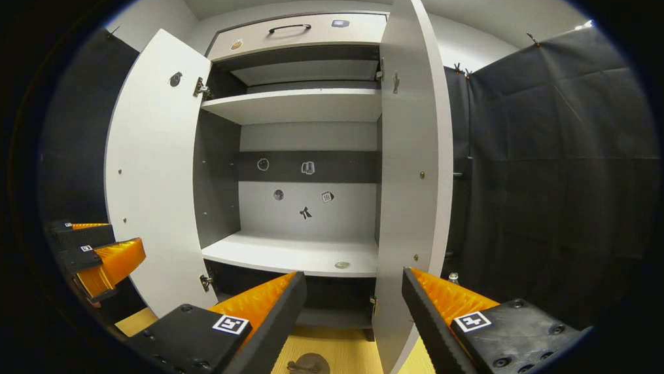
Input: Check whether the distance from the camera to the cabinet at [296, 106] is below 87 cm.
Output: yes
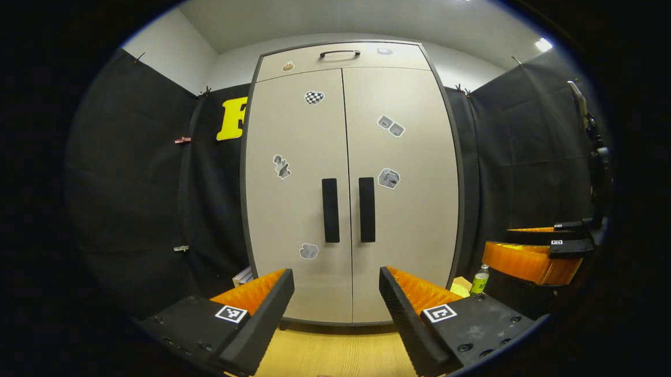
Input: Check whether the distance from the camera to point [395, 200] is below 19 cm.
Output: no
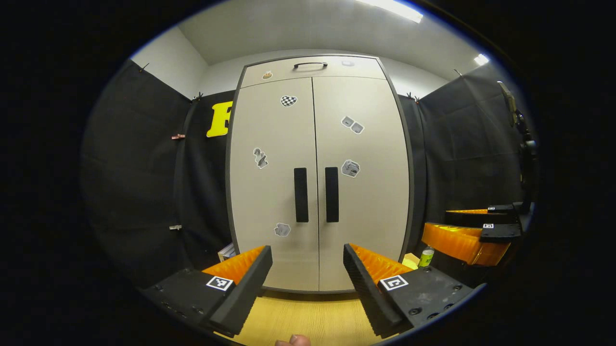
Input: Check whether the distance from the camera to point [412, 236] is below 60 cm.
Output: no
